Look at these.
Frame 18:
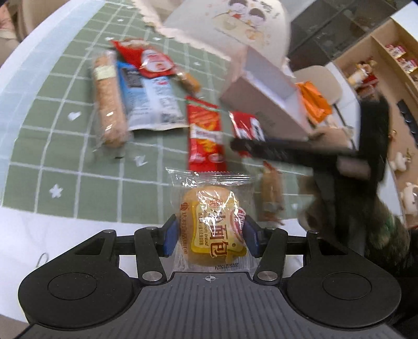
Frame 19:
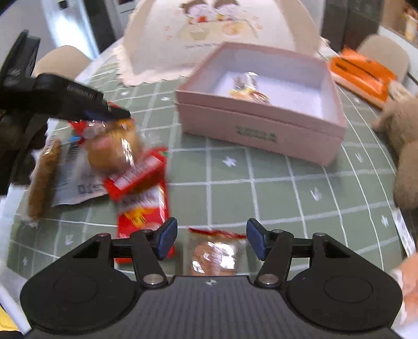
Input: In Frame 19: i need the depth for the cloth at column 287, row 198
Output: 20.1 centimeters
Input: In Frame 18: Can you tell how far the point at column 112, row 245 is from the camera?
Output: 7.4 centimeters
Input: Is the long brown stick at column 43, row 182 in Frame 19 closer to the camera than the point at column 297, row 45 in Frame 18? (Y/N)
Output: Y
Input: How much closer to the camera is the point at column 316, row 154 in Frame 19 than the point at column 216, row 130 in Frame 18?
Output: 10.3 centimeters
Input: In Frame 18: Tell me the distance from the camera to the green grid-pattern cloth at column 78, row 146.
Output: 19.2 centimeters
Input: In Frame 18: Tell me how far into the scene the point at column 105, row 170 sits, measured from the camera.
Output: 20.2 centimeters
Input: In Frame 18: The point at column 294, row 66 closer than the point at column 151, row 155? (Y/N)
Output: N
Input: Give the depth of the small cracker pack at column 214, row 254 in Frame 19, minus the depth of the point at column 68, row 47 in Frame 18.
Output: -5.8 centimeters
